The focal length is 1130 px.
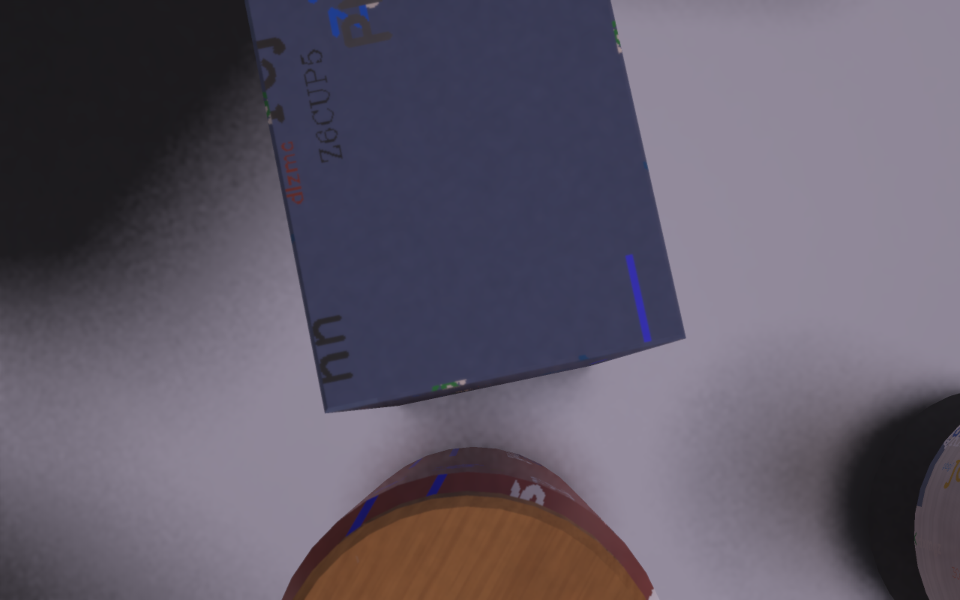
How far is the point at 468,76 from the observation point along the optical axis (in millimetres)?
204

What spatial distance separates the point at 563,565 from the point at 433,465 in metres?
0.072

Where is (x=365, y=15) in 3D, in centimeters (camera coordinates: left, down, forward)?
(2.1, -5.2, 20.5)

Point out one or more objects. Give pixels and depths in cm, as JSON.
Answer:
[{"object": "box", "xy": [461, 192], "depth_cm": 20.2}]

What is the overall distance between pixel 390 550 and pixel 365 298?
0.054 m

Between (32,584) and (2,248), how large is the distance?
0.111 meters

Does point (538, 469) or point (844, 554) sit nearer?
point (538, 469)

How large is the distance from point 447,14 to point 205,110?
7.78 inches

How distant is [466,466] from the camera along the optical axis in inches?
10.43

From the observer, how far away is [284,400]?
374mm

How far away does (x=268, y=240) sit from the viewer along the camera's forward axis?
378 mm

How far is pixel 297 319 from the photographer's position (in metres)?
0.376

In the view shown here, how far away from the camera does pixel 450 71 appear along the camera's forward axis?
20.4 centimetres

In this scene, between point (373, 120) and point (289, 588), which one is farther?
point (289, 588)

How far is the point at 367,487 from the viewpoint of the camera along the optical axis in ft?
1.217

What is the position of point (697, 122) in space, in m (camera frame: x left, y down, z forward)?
(-0.073, -0.060, 0.381)

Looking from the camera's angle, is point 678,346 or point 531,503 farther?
point 678,346

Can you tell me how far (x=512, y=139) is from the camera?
203 millimetres
